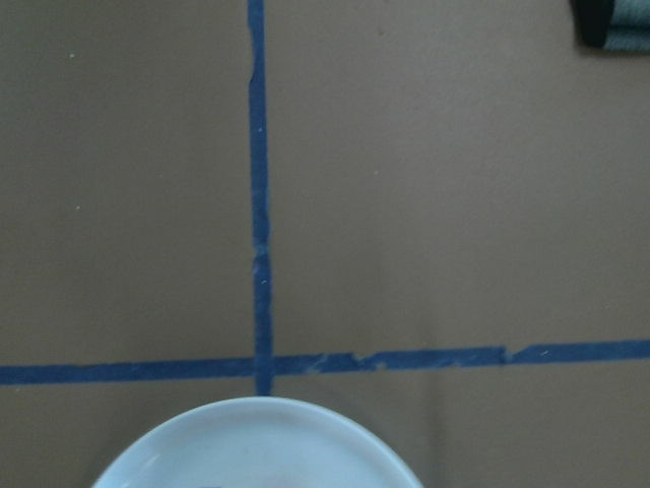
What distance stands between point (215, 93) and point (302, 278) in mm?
118

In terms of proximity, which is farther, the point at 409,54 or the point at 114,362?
the point at 409,54

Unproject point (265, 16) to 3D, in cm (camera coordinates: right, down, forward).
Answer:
(-3.6, -13.4, 27.9)

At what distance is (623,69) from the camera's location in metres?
0.268

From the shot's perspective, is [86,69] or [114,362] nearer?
[114,362]

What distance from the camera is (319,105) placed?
10.56 inches

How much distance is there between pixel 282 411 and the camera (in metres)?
0.231

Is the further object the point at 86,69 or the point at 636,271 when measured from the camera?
the point at 86,69

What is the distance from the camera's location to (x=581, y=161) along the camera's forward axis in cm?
25.9

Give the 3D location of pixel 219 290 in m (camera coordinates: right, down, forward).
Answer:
(-0.057, 0.026, 0.252)

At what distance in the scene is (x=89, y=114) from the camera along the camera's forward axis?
10.65 inches

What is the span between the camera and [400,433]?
23.8 centimetres

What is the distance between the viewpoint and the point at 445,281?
25.0 centimetres

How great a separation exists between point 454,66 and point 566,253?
0.122 m

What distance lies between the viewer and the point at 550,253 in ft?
0.826

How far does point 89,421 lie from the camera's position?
0.242 m

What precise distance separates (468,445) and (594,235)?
13.0 cm

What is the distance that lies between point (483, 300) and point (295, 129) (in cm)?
13.9

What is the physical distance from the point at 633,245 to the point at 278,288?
191 millimetres

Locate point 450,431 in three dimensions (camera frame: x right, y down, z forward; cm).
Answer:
(6.3, 9.6, 23.8)

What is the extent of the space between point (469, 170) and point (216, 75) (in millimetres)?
154
